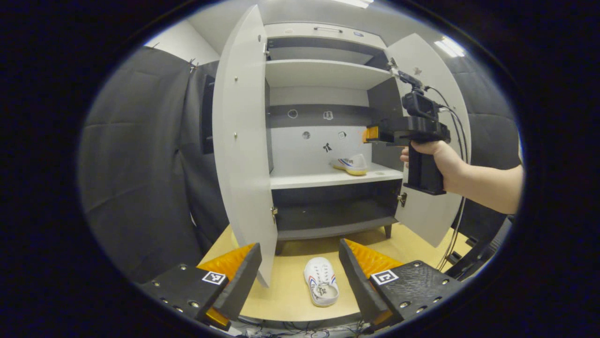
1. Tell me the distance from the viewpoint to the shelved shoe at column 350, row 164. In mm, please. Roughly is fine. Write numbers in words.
five hundred millimetres
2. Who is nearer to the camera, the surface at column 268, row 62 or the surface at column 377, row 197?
the surface at column 268, row 62
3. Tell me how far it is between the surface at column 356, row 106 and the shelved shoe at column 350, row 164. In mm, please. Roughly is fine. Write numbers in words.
four hundred twenty-one millimetres
